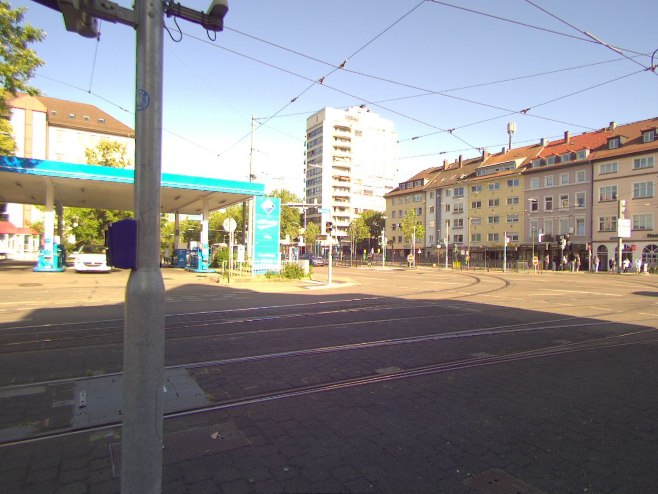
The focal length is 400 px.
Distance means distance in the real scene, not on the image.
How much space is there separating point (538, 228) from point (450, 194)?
18.2 m

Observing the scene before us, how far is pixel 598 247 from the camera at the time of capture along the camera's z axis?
5612 centimetres

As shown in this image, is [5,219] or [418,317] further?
[5,219]

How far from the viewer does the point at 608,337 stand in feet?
22.3

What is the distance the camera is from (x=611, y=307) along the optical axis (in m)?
10.5

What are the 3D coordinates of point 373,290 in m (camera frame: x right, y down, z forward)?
(1.60, 1.48, 14.54)

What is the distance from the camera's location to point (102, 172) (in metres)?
19.8

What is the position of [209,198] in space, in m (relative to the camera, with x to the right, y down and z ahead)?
(-8.35, -3.24, 28.00)

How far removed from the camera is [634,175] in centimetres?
5119

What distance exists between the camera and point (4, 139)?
4338 cm

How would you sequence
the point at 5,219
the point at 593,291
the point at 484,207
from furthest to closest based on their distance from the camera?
1. the point at 484,207
2. the point at 5,219
3. the point at 593,291

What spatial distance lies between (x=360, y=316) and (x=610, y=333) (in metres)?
4.46

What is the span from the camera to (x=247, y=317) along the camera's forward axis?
325 inches

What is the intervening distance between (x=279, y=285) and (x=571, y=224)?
54.7 m

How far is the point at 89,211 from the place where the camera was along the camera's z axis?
48493 mm

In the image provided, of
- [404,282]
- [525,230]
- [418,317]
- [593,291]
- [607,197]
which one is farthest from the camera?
[525,230]

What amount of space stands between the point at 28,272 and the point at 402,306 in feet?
56.2

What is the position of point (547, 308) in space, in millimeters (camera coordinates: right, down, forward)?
(5478, 1482, 10226)

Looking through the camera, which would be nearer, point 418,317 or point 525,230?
point 418,317

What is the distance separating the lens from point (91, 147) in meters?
50.5

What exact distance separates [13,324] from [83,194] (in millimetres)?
23442

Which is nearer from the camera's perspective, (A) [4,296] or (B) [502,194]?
(A) [4,296]

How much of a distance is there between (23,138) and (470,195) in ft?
217
